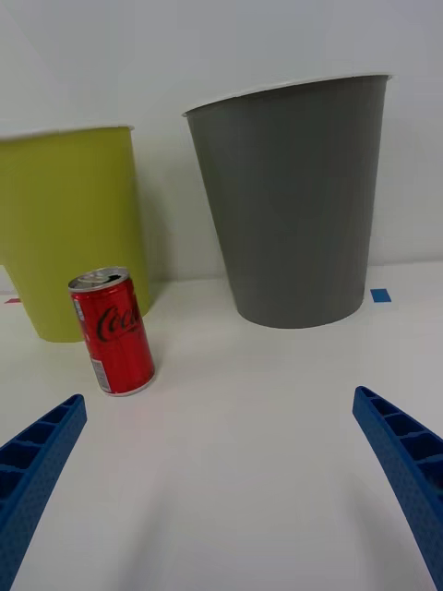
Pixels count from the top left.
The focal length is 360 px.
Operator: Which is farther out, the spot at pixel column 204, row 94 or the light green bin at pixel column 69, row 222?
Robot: the spot at pixel column 204, row 94
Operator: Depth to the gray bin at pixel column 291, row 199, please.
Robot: 33.2 centimetres
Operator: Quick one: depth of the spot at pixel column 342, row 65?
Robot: 43.2 centimetres
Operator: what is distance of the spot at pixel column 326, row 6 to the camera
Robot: 41.2 centimetres
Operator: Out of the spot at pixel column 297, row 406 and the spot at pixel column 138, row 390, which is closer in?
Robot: the spot at pixel column 297, row 406
